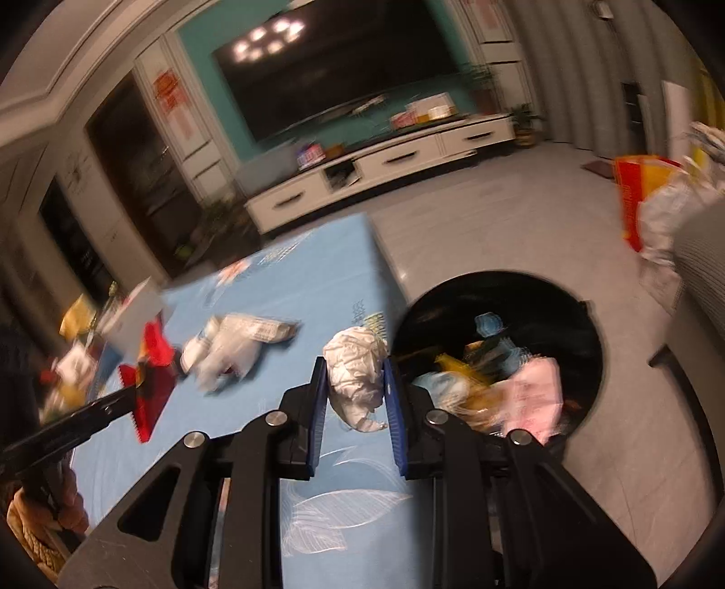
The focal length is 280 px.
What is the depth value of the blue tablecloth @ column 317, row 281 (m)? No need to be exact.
~0.5 metres
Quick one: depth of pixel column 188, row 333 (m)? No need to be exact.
~0.5 metres
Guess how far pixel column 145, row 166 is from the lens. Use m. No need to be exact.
~3.0 metres
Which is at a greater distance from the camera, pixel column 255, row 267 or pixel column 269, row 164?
pixel column 269, row 164
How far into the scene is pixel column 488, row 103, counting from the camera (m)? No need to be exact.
~1.6 metres
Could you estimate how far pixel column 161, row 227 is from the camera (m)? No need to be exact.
~2.7 metres
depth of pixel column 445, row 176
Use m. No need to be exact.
~1.8 metres
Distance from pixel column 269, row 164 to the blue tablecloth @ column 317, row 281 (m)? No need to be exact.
~1.7 metres
